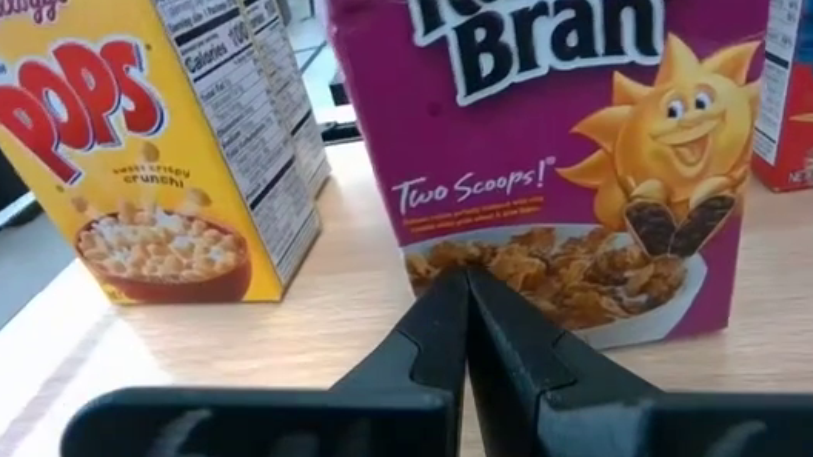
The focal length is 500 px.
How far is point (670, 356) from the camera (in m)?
0.123
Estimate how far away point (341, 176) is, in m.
0.241
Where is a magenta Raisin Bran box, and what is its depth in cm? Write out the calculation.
Position in the image: (548, 51)
Edge pixels: (364, 134), (752, 134)
Size in pixels = 752 - 364 = 388 px
Physical size ≈ 7.3 cm
Distance = focal length × physical size / size in pixels = 500 × 7.3 / 388 = 9.4 cm
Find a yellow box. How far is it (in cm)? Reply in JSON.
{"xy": [93, 48], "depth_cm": 12.7}
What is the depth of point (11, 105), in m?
0.143
